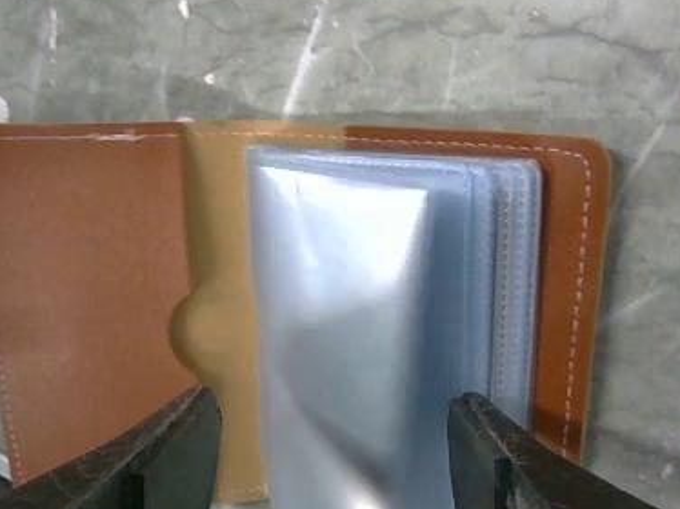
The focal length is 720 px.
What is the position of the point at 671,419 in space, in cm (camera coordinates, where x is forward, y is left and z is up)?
(14.1, -6.7, -3.3)

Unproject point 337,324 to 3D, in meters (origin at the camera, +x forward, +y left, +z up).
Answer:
(0.150, 0.001, -0.015)

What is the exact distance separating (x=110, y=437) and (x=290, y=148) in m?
0.094

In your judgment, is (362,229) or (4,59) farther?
(4,59)

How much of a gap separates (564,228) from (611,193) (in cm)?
1.2

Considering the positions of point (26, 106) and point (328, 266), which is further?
point (26, 106)

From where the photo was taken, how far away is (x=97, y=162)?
0.171 m

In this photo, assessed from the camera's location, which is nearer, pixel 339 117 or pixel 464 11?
pixel 464 11

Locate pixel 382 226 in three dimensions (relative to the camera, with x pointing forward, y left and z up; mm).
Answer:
(139, -8, 5)

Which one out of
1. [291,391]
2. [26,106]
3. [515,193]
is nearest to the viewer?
[515,193]

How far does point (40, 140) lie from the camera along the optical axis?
0.562 ft

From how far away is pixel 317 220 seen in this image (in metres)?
0.148

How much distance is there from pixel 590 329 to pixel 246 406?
91mm

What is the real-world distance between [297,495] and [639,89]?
0.386 ft

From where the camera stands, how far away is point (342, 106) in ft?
0.539

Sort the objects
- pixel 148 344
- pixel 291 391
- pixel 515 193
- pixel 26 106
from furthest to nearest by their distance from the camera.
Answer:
1. pixel 26 106
2. pixel 148 344
3. pixel 291 391
4. pixel 515 193

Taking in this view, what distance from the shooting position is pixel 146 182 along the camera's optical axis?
0.171 meters

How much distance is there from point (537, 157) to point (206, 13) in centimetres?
8.9

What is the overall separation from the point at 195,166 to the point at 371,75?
4.6cm

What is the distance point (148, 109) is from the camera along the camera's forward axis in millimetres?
194

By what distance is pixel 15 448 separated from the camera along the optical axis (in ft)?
0.637

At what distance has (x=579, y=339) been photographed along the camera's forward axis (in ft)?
0.463

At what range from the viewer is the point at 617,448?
0.148 meters
